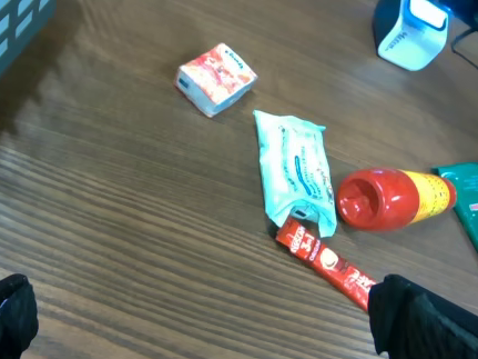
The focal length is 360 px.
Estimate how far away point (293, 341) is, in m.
0.28
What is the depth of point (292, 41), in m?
0.48
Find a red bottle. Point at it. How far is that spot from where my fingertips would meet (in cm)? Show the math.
Where the fingertips would meet: at (204, 293), depth ≈ 9.5 cm
Red bottle: at (390, 198), depth ≈ 32.0 cm
Forward = object depth - fingertip depth = 32.0 - 9.5 = 22.5 cm
Right of the fingertips ≈ 16.4 cm
Down from the fingertips ≈ -0.5 cm
Distance = √(forward² + right² + down²) = √(22.5² + 16.4² + (-0.5)²) = 27.8 cm
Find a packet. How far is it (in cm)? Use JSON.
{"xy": [292, 152], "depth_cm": 33.6}
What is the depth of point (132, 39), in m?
0.38
